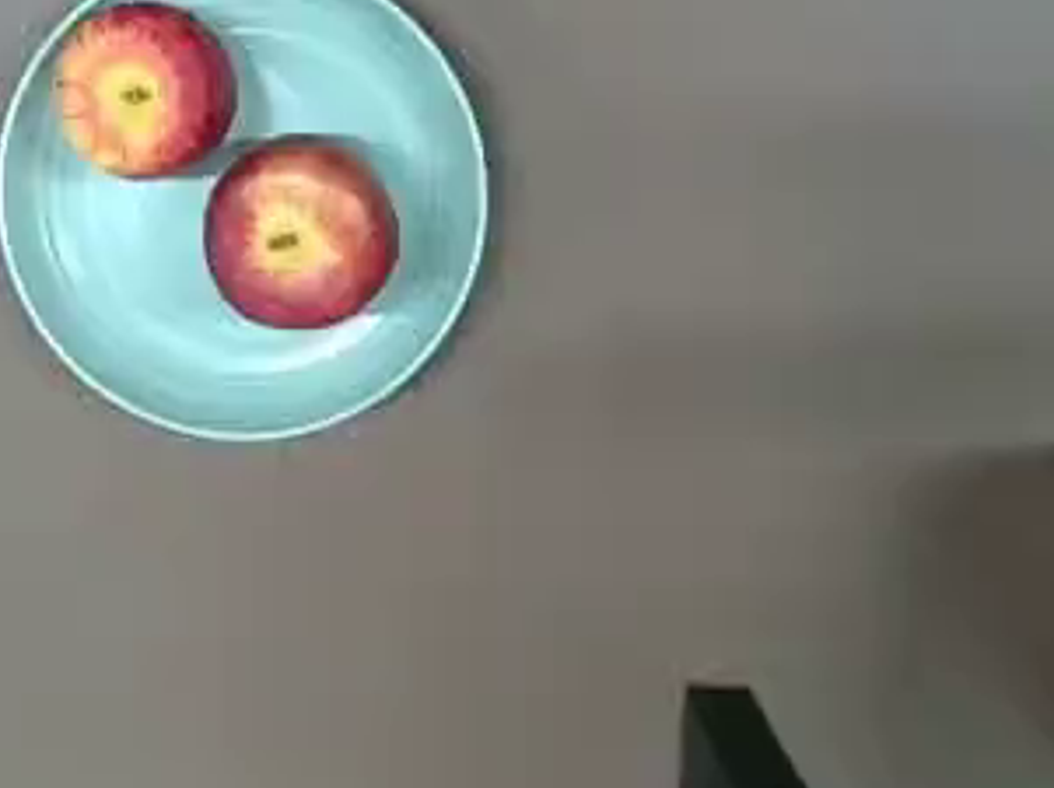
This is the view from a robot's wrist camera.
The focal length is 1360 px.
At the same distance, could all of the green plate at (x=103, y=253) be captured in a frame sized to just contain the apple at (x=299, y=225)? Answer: no
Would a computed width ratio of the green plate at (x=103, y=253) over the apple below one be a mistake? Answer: yes
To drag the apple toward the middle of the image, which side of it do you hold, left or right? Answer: right
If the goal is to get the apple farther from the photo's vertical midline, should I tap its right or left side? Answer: right
